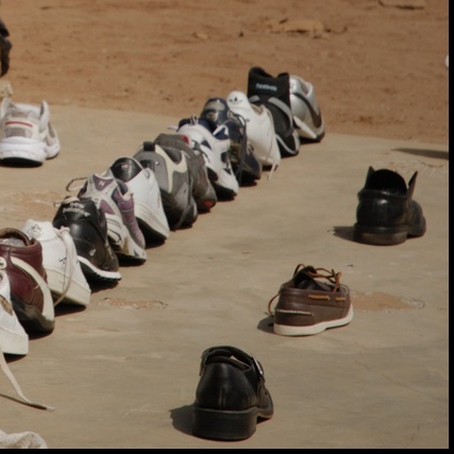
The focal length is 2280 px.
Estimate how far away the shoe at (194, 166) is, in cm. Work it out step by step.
Edge pixels: (162, 132), (212, 208)
Actual size parallel to the image plane ≈ 34.5 cm
Apparent size = √((212 - 162)² + (208 - 132)²) = 91 px
Depth = focal length · actual size / apparent size = 2280 · 34.5 / 91 = 864.4 cm
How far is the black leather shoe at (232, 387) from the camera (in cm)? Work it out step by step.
Edge pixels: (231, 345), (231, 441)
Actual size parallel to the image plane ≈ 21.6 cm
Apparent size = 441 - 345 = 96 px
Depth = focal length · actual size / apparent size = 2280 · 21.6 / 96 = 513.0 cm
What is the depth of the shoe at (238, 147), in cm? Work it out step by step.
Edge pixels: (208, 98), (257, 182)
Actual size parallel to the image plane ≈ 39.9 cm
Apparent size = √((257 - 208)² + (182 - 98)²) = 97 px
Depth = focal length · actual size / apparent size = 2280 · 39.9 / 97 = 937.9 cm
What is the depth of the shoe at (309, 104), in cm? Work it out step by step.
Edge pixels: (295, 75), (315, 142)
Actual size parallel to the image plane ≈ 32.7 cm
Apparent size = √((315 - 295)² + (142 - 75)²) = 70 px
Depth = focal length · actual size / apparent size = 2280 · 32.7 / 70 = 1065.1 cm
